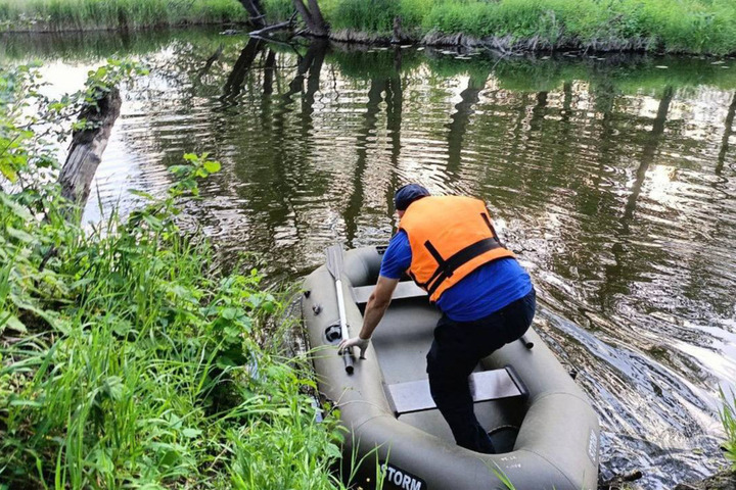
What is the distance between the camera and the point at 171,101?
1059 centimetres

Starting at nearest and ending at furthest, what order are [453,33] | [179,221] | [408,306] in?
[408,306] → [179,221] → [453,33]

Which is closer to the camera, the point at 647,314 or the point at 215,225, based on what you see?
the point at 647,314

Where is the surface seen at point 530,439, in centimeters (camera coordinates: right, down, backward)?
(71, 85, -251)

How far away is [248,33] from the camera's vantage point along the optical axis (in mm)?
20094

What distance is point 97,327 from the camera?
2.13 metres

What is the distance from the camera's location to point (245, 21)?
22.8 m

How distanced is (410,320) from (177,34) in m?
19.3

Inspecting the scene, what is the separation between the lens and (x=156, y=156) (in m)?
7.55

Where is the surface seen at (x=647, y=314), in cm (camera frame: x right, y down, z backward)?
(206, 52, -423)

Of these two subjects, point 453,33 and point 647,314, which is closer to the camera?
point 647,314

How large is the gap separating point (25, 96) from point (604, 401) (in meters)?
3.88

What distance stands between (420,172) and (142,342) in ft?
16.9

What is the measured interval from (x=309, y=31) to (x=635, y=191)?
15.1 m

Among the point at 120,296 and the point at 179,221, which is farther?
the point at 179,221

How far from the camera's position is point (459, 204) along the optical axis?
2.63 meters

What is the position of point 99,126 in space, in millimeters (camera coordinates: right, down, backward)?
(-1622, -720, -3463)

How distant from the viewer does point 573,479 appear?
7.55ft

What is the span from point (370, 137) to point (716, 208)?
14.6 feet

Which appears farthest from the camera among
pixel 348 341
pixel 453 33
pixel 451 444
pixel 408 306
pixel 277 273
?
pixel 453 33

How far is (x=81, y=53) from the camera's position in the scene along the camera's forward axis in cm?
1597

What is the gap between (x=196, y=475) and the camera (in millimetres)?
1979

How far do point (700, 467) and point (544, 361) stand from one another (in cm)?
88
